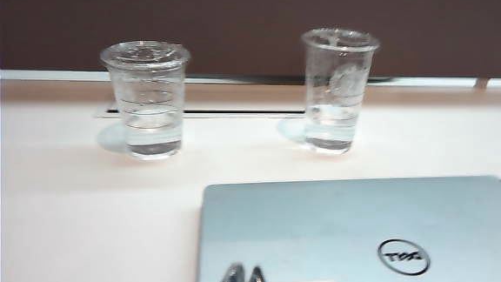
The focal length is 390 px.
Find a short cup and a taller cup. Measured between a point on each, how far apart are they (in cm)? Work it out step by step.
Short cup: at (146, 98), depth ≈ 43.9 cm
Taller cup: at (338, 89), depth ≈ 47.1 cm
Offset in the image plane ≈ 21.8 cm
Depth offset = 47.1 - 43.9 = 3.2 cm
Distance = sqrt(offset in the image plane^2 + depth offset^2) = sqrt(21.8^2 + 3.2^2) = 22.0 cm
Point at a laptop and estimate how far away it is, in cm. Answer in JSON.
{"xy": [365, 246], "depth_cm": 33.0}
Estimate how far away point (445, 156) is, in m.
0.528
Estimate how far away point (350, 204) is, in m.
0.384
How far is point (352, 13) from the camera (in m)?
0.695
